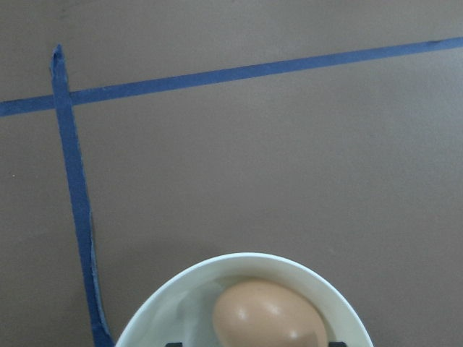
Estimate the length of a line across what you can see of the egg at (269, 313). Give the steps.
Real size ≈ 5.1 cm
Endpoints: (213, 313), (317, 313)
Apparent size = 317 − 213 = 104 px
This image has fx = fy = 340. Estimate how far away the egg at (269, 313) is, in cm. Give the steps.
Depth = focal length × real size ÷ apparent size = 340 × 5.1 ÷ 104 = 16.7 cm
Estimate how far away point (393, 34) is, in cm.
28.2
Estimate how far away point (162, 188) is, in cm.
20.5
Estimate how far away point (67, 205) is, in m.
0.191
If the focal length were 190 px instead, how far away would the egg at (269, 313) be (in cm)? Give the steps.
Depth = focal length × real size ÷ apparent size = 190 × 5.1 ÷ 104 = 9.3 cm
